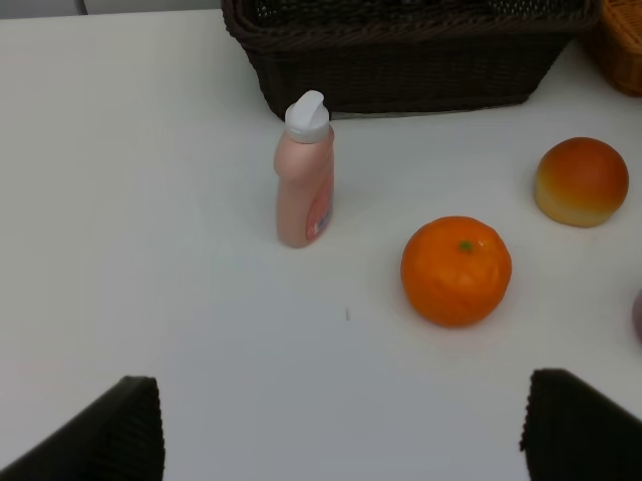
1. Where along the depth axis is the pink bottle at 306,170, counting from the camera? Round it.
39 cm
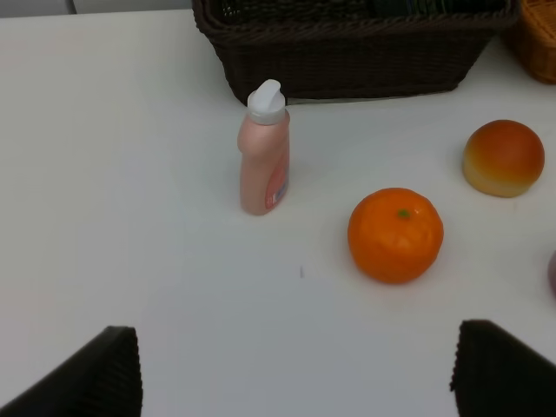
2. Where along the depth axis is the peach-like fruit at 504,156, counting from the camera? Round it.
45 cm
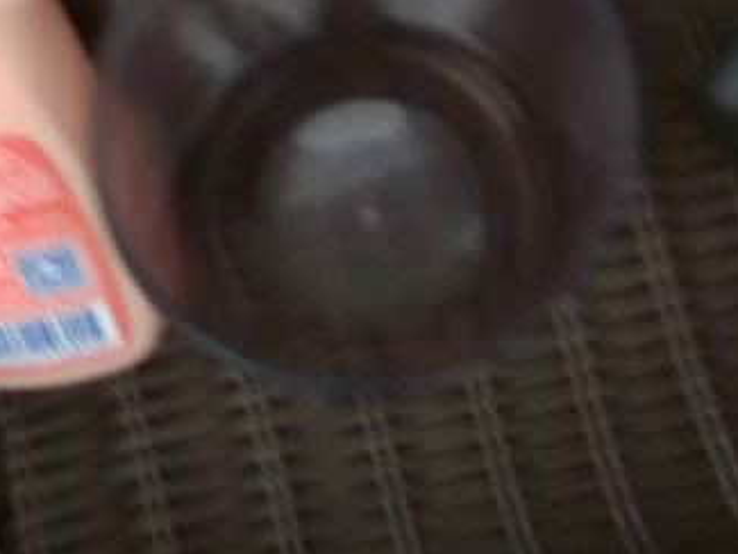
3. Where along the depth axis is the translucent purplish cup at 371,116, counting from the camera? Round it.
27 cm
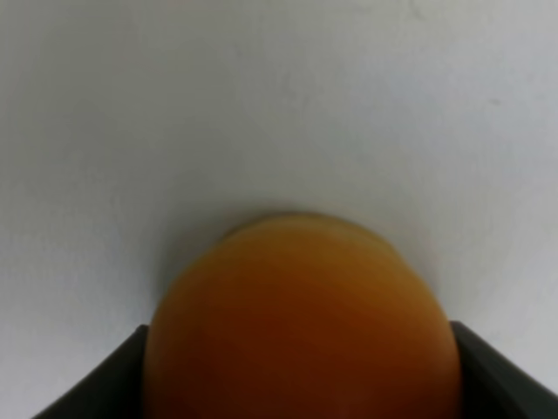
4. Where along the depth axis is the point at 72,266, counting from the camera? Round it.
12 cm
